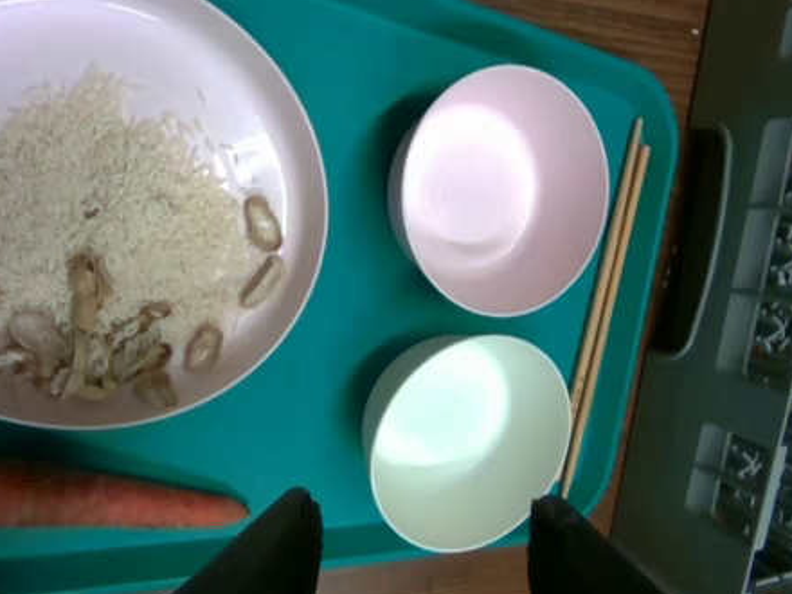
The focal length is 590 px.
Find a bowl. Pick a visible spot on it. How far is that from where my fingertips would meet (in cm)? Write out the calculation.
Where the fingertips would meet: pixel (420, 518), depth: about 9.5 cm
Bowl: pixel (467, 409), depth: about 34.7 cm
Forward = object depth - fingertip depth = 34.7 - 9.5 = 25.2 cm
Right of the fingertips: about 2.5 cm
Down from the fingertips: about 2.4 cm
Straight-line distance = sqrt(forward^2 + right^2 + down^2) = sqrt(25.2^2 + 2.5^2 + 2.4^2) = 25.4 cm
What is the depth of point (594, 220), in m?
0.31
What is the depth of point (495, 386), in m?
0.35
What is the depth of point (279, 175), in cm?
27.1
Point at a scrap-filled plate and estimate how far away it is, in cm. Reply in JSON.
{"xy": [78, 119], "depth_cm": 23.4}
